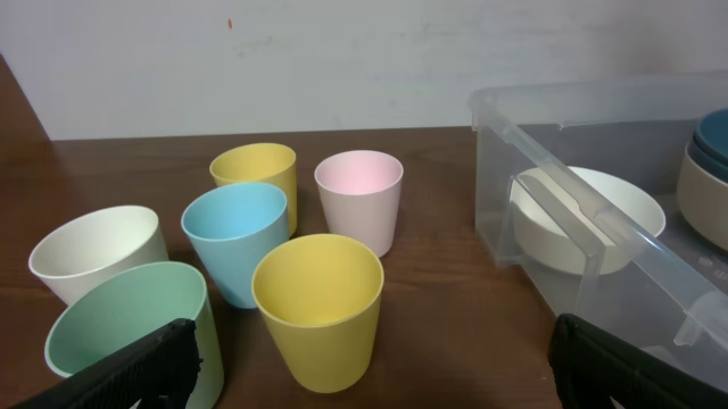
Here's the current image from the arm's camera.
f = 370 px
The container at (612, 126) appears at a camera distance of 346 mm.
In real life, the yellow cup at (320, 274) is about 97 mm long.
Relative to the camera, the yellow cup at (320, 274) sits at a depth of 252 mm.
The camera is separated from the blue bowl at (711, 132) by 307 mm.
